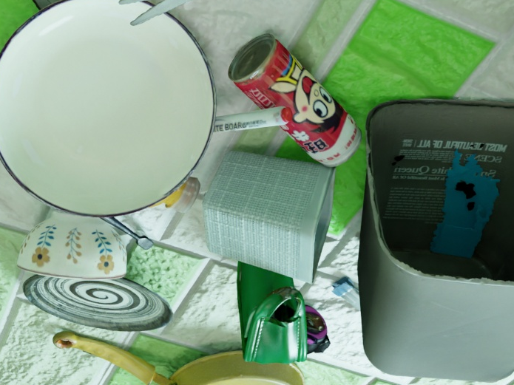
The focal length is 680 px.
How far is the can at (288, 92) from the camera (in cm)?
61.0
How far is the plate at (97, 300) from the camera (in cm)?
79.9
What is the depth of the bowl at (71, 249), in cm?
71.8
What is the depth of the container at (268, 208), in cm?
66.1
